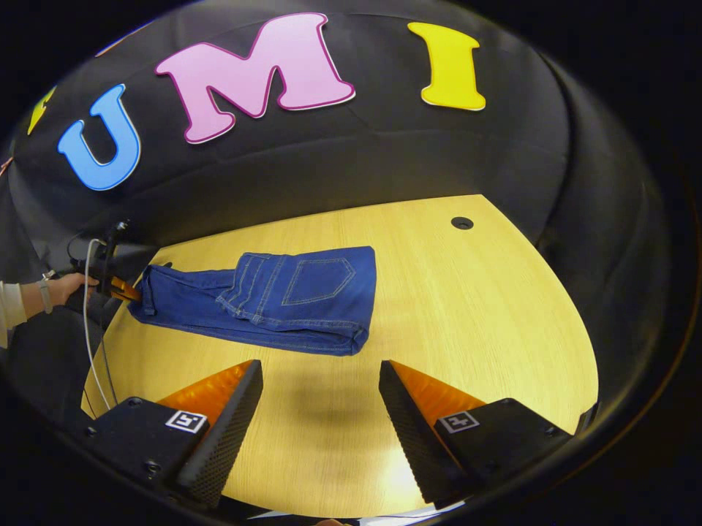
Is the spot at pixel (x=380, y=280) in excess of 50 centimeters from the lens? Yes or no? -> No
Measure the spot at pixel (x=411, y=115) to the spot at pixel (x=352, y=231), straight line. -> 34.3 centimeters
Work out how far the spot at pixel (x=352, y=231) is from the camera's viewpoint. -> 54.1 centimeters
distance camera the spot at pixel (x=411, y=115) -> 40.1 centimeters
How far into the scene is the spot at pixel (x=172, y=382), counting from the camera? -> 27.8 centimeters
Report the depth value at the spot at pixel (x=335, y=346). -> 31.7 centimeters
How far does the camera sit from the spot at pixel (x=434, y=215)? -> 54.3 centimeters
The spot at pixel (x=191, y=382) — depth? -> 28.3 centimeters
